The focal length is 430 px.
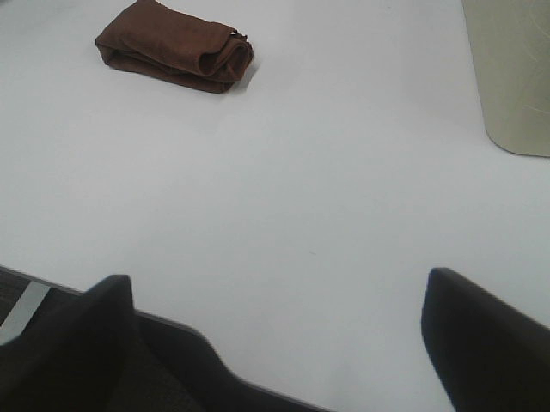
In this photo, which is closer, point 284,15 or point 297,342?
point 297,342

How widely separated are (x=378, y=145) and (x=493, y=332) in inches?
14.77

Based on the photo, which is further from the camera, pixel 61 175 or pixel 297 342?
pixel 61 175

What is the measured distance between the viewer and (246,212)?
15.95 inches

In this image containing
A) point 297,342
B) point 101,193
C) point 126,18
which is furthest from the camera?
point 126,18

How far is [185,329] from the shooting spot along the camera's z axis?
34.5cm

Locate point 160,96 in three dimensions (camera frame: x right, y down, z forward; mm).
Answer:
(-131, -108, 493)

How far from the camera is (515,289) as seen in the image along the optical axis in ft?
1.18

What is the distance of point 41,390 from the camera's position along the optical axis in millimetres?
75

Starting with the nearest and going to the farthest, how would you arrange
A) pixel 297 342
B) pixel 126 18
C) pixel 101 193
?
1. pixel 297 342
2. pixel 101 193
3. pixel 126 18

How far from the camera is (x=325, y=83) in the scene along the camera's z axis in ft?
1.65

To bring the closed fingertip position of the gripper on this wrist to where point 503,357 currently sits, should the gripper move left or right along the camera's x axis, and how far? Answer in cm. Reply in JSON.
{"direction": "right", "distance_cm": 4.4}

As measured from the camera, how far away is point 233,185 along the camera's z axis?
422mm

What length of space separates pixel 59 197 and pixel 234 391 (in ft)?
0.81

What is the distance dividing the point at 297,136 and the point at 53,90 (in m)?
0.29

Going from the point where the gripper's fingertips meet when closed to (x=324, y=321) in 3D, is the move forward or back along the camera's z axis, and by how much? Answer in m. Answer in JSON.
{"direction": "forward", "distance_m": 0.226}

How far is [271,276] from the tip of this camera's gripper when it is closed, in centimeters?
25.1

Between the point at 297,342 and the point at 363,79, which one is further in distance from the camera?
the point at 363,79

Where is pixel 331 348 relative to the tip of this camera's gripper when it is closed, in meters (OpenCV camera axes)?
(0.043, 0.091, 0.214)

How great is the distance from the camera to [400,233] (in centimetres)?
39.0

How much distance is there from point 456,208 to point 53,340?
0.39 m

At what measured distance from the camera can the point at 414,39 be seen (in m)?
0.54

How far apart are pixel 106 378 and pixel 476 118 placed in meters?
0.46

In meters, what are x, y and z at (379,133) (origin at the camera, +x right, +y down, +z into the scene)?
(0.111, -0.062, 0.458)

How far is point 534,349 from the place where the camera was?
0.255 ft

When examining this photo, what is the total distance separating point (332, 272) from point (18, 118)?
37.7 cm

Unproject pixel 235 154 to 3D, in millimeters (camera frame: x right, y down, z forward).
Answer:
(-41, -39, 445)
